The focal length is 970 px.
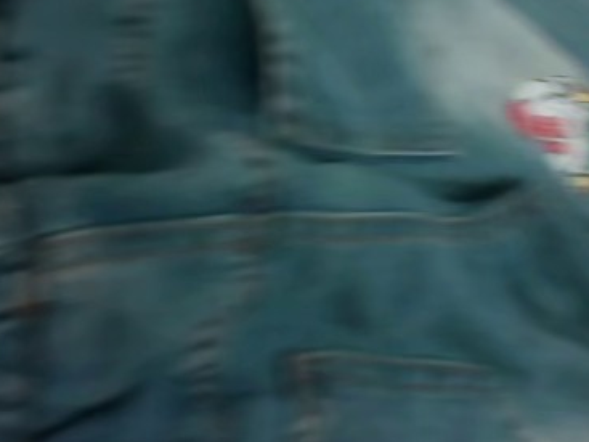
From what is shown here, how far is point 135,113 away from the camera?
0.277 m

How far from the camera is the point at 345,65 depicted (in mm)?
352

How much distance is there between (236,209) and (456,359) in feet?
0.377

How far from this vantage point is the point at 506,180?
0.405 m

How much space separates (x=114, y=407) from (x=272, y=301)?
6.5 cm

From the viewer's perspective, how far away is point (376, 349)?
333 mm

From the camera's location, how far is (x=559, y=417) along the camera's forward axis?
1.276ft

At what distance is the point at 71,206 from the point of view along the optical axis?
0.844 ft

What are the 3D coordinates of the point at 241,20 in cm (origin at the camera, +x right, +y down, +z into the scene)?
(-1.8, -6.7, 32.1)

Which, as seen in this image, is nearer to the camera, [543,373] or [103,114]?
[103,114]

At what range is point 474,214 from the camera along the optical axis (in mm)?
383

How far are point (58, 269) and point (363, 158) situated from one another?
12.9 centimetres

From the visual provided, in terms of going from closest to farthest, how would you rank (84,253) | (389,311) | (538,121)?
(84,253) → (389,311) → (538,121)

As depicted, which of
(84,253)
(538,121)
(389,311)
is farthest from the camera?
(538,121)

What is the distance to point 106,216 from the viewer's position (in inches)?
10.33

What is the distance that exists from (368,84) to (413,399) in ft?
0.375

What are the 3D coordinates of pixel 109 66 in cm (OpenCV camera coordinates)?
(-5.3, -4.4, 27.7)

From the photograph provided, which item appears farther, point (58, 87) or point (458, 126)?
point (458, 126)

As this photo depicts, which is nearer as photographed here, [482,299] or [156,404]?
[156,404]

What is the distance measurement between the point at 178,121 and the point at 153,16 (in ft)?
0.114

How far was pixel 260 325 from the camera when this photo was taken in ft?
0.973

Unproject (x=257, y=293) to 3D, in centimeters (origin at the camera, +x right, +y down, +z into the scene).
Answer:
(-1.1, 2.2, 29.6)

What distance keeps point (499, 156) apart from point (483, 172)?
0.62 inches
